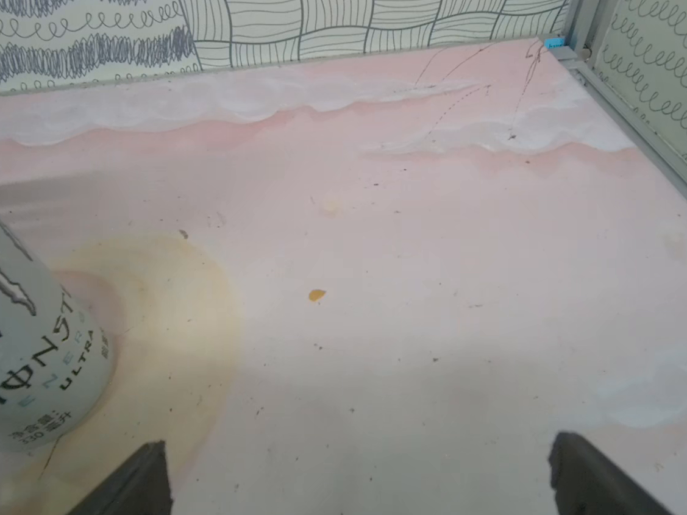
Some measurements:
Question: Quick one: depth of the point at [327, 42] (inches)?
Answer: 15.9 inches

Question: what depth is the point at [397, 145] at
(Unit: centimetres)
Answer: 29.4 centimetres

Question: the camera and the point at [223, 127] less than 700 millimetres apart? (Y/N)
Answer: Y

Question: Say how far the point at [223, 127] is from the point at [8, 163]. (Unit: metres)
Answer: 0.158 metres

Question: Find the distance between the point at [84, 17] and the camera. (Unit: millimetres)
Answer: 365 millimetres

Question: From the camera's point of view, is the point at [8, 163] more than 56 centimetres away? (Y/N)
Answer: N

